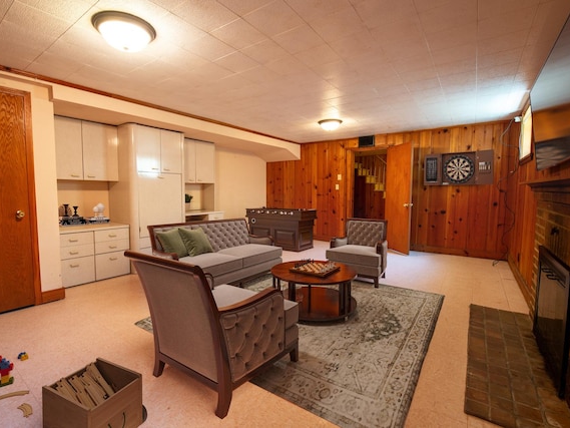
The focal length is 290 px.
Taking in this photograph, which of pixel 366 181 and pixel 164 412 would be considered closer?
pixel 164 412

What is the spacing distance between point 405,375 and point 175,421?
5.01 ft

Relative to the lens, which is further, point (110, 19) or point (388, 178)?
point (388, 178)

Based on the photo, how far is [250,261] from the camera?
386 centimetres

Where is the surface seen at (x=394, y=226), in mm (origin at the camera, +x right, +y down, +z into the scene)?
(2274, 250, 6218)

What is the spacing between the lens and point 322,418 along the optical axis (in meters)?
1.67

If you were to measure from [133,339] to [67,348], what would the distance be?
50cm

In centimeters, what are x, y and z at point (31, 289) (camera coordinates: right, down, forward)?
(-286, 85, 320)

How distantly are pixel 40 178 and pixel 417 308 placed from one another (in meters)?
4.47

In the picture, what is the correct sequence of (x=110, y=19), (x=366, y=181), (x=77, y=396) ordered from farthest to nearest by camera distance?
(x=366, y=181) → (x=110, y=19) → (x=77, y=396)

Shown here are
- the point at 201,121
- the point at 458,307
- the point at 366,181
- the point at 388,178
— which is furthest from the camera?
the point at 366,181

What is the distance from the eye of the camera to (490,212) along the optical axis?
561 centimetres

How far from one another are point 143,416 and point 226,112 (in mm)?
4182

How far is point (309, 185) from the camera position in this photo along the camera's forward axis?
7771mm

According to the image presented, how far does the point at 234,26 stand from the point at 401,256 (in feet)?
16.4

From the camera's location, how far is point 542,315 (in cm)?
242

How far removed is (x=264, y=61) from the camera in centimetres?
288

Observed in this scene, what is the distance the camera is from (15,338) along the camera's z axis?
2.51 metres

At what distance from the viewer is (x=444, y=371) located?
7.08ft

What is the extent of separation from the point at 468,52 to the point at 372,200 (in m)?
6.97

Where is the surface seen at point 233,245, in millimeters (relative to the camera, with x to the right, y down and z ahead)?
(-780, 470, 4419)

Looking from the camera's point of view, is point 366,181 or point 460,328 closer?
point 460,328

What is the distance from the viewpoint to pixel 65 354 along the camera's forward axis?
7.49 ft
